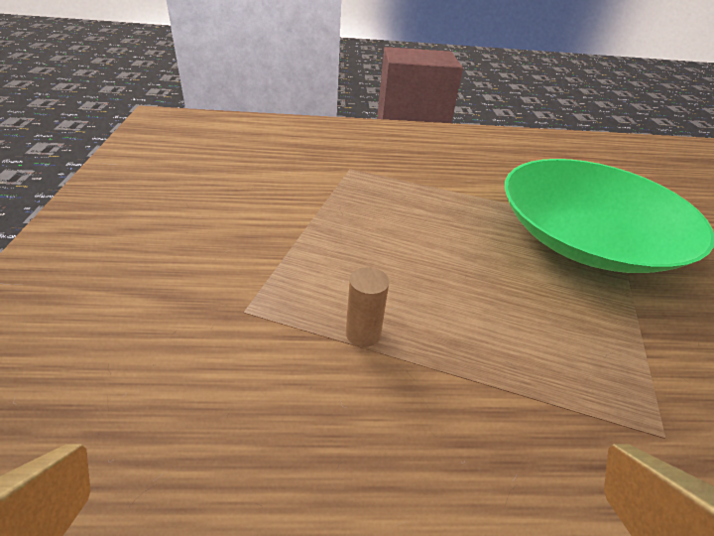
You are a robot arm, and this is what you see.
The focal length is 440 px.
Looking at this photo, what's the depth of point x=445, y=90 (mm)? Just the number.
1878
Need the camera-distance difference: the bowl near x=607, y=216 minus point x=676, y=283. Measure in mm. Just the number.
68
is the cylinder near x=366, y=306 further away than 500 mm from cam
no
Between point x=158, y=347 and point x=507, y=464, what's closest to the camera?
point x=507, y=464
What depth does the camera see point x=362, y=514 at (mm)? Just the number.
226
